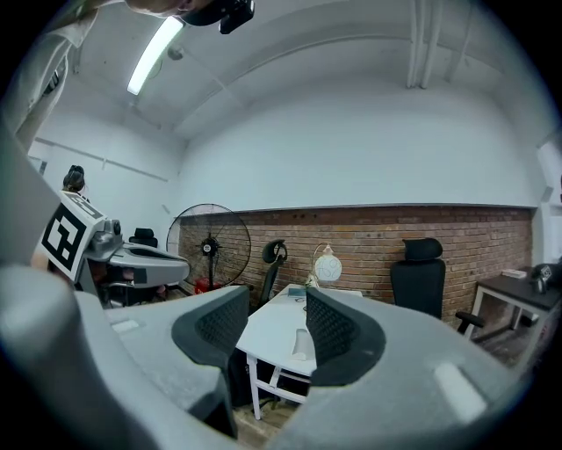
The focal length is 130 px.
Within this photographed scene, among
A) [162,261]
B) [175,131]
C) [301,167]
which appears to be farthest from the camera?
[175,131]

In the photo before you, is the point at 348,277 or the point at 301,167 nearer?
the point at 348,277

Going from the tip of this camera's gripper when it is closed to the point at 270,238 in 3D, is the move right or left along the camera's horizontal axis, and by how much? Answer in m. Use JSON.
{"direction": "left", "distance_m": 0.100}

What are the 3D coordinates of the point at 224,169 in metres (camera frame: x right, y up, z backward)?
(-0.722, 0.671, -1.572)

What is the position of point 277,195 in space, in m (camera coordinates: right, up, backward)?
(-0.032, 0.236, -1.198)

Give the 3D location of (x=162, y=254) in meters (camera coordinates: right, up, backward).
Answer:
(-0.170, -0.048, -0.152)

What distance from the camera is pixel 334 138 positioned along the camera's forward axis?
101.6 cm

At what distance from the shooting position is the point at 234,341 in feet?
0.229

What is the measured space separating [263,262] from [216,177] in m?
1.259

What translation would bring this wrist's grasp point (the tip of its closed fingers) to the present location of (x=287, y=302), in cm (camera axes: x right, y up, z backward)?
(5.1, -46.2, -65.6)

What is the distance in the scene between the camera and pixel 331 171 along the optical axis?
100.6 centimetres

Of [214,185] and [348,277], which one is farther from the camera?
[214,185]

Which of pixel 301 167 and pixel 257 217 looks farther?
pixel 257 217

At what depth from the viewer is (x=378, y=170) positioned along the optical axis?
847 millimetres

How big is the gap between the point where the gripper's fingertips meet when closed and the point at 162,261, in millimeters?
141

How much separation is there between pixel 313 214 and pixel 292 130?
88.0cm

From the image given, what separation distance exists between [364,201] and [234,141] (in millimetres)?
1705

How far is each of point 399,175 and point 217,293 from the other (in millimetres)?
1229

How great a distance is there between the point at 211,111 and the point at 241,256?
2280 millimetres

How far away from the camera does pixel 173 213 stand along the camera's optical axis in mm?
2158

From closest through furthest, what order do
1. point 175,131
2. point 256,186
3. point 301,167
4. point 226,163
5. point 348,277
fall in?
point 348,277 → point 301,167 → point 256,186 → point 226,163 → point 175,131

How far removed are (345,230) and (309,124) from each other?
107.2 centimetres

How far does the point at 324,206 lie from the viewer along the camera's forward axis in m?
1.013

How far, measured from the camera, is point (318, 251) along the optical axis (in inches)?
43.63

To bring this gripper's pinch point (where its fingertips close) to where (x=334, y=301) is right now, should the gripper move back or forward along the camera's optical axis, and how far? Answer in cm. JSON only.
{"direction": "back", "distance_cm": 3.7}

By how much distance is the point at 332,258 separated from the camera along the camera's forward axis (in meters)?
0.586

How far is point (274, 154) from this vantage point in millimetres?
1261
